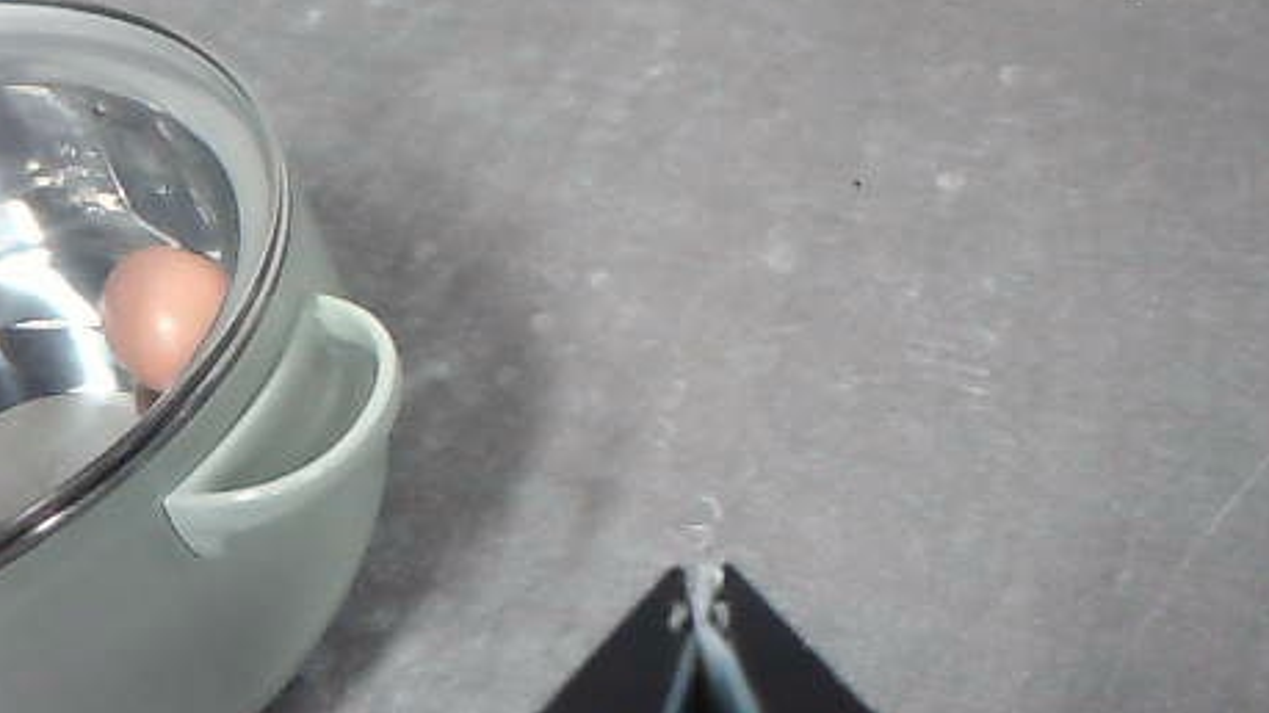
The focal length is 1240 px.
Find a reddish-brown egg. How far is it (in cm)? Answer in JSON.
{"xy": [164, 313], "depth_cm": 38.9}
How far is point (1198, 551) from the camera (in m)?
0.417
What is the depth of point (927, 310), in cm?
49.1
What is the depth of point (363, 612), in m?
0.410
